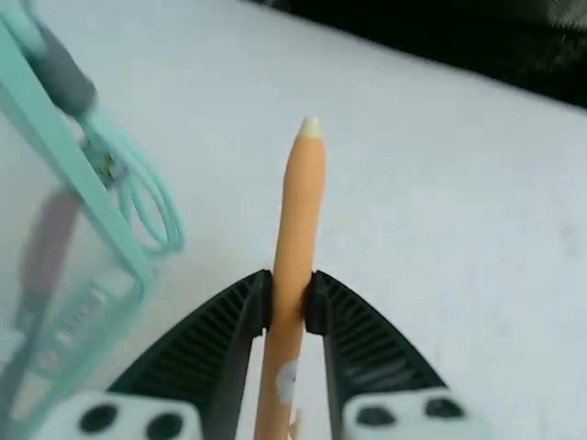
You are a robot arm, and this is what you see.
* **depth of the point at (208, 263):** 10.1 in
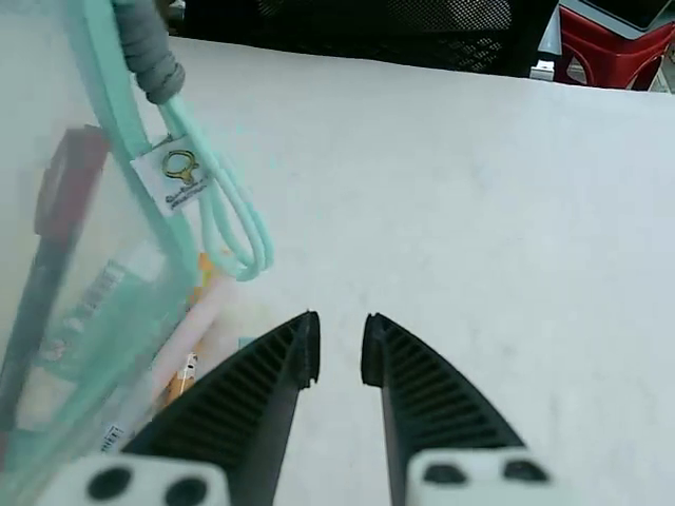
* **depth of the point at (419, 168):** 13.3 in
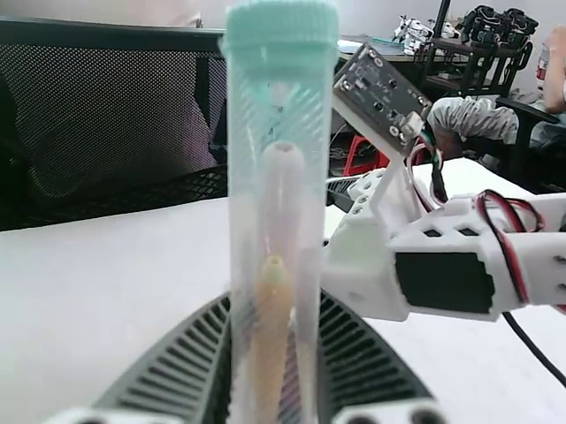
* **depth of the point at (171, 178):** 27.6 in
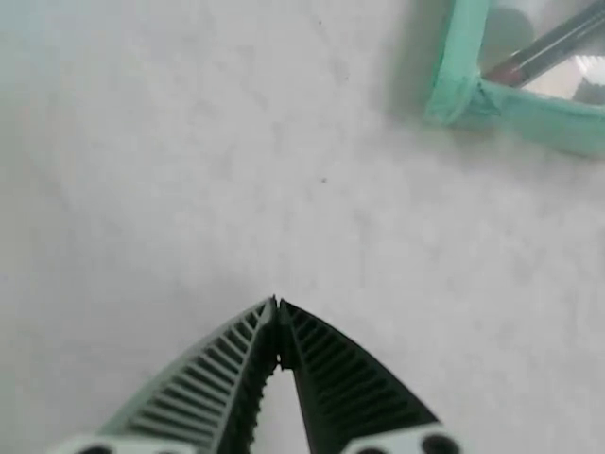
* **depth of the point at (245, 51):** 6.9 in
